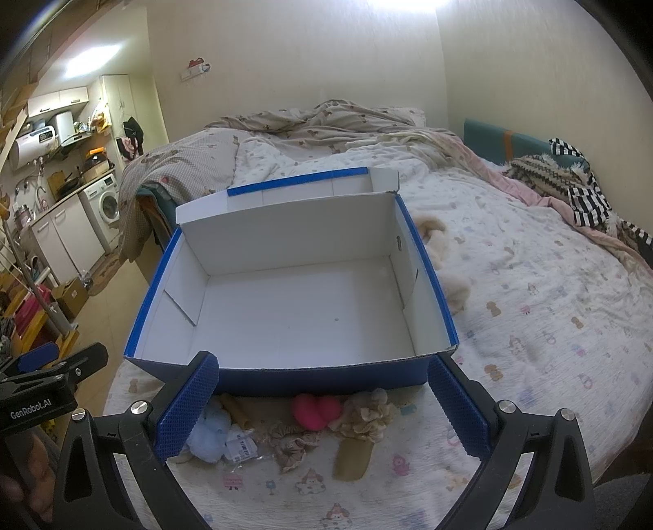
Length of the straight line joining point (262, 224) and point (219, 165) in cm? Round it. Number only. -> 65
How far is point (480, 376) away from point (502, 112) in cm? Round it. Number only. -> 153
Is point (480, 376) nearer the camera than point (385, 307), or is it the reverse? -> point (480, 376)
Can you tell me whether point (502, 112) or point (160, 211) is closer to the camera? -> point (160, 211)
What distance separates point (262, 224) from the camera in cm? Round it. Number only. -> 35
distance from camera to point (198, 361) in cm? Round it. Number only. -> 9
